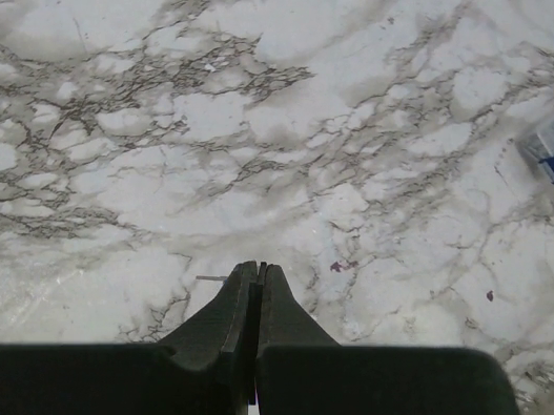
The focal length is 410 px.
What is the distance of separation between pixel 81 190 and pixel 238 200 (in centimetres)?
11.7

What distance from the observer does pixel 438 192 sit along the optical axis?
37.9cm

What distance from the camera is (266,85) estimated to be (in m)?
0.357

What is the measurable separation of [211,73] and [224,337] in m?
0.304

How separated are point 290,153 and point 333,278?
0.364ft

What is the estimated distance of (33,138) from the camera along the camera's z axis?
305mm

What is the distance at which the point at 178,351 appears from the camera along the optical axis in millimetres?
71

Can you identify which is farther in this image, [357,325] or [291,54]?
[291,54]

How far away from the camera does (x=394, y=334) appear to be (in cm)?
34.4

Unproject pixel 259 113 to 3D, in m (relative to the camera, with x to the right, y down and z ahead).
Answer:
(-0.015, -0.079, 0.351)

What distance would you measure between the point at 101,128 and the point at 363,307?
0.831 feet

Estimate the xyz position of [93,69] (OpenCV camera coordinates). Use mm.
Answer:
(-144, -108, 325)

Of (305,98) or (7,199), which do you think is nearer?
(7,199)

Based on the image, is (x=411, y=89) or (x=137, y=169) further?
(x=411, y=89)

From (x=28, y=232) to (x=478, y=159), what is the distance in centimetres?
39.2

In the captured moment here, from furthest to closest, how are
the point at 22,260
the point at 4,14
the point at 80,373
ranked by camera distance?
the point at 4,14, the point at 22,260, the point at 80,373

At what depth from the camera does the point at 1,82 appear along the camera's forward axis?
30.7 centimetres

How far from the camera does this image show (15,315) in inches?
11.05

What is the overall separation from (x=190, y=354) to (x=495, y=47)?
472 millimetres

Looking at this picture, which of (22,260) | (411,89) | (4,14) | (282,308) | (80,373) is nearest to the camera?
(80,373)

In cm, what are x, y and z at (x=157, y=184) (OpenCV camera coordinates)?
(-9.3, -1.8, 32.0)

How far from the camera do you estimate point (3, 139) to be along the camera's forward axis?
30.0 cm

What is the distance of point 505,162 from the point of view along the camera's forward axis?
40.3 cm
